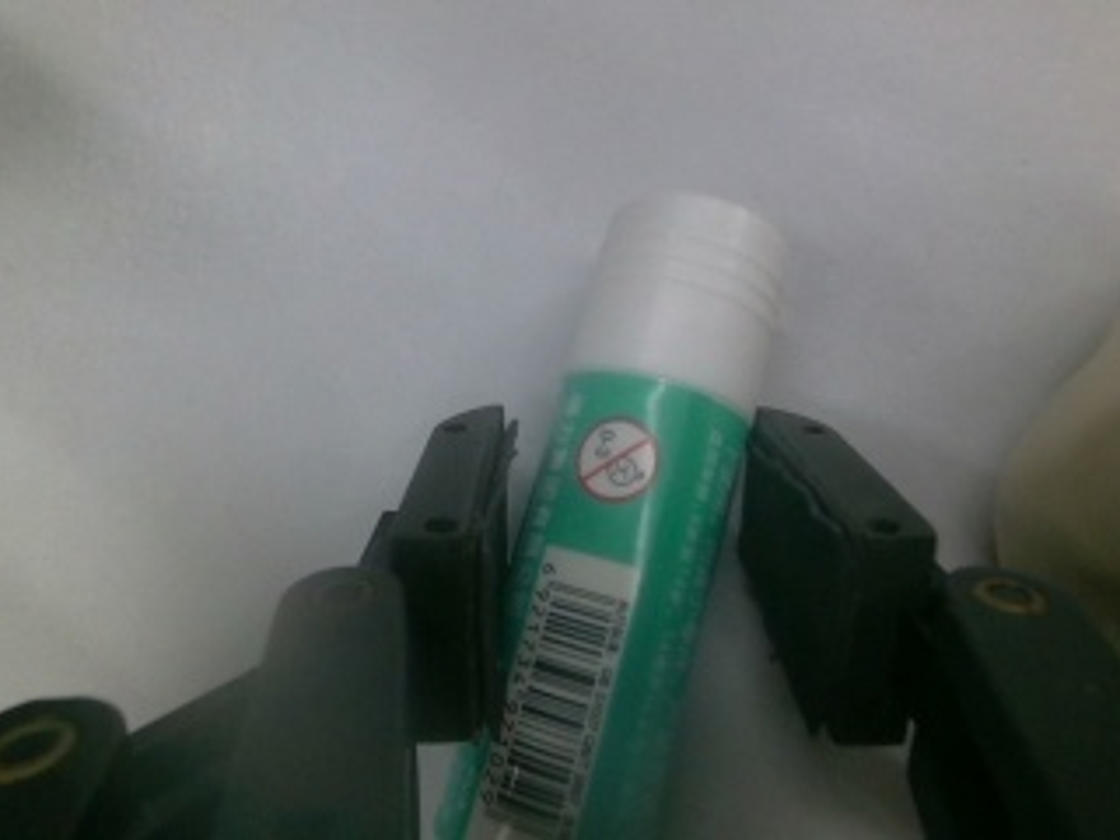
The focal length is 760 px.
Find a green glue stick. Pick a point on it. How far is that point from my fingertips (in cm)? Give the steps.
Where the fingertips would meet: at (618, 463), depth ≈ 11.2 cm
Green glue stick: at (561, 778), depth ≈ 8.0 cm
Forward = object depth − fingertip depth = 8.0 − 11.2 = -3.2 cm
Right of the fingertips ≈ -0.9 cm
Down from the fingertips ≈ 3.2 cm
Distance = √(forward² + right² + down²) = √((-3.2)² + (-0.9)² + 3.2²) = 4.6 cm
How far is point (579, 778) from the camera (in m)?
0.08
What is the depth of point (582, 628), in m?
0.08
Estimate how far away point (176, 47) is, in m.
0.13
